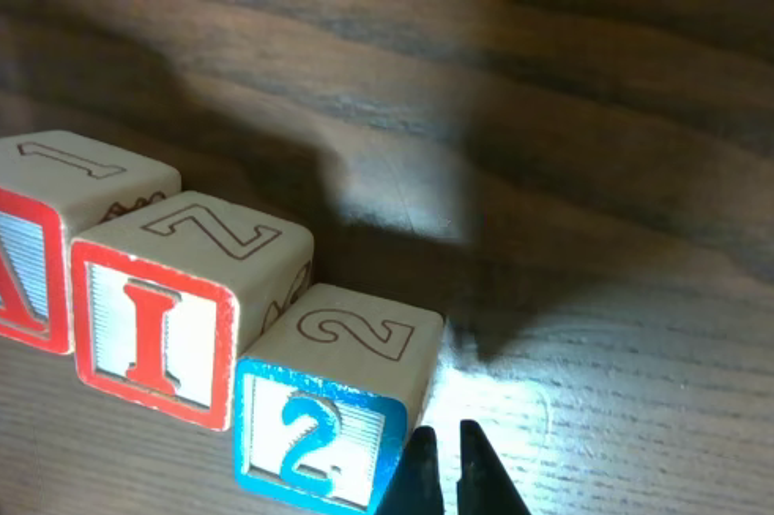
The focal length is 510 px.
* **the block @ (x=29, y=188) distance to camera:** 0.081 meters
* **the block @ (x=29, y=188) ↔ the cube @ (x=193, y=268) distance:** 0.030 meters
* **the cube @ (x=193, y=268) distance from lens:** 0.079 meters
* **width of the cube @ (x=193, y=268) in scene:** 0.031 meters
